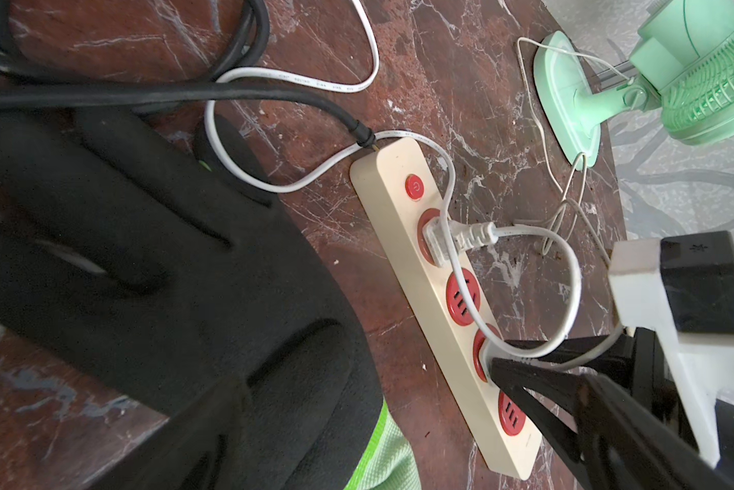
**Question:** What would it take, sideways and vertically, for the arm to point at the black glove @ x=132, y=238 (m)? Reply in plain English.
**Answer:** The sideways and vertical offset from the gripper's axis to the black glove @ x=132, y=238 is 0.10 meters to the left and 0.02 meters up.

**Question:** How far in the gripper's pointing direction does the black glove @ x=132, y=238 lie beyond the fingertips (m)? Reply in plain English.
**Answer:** The forward distance from the fingertips along the gripper's axis to the black glove @ x=132, y=238 is 0.05 meters.

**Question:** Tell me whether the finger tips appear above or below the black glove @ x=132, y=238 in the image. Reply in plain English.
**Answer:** In the image, the finger tips are below the black glove @ x=132, y=238.

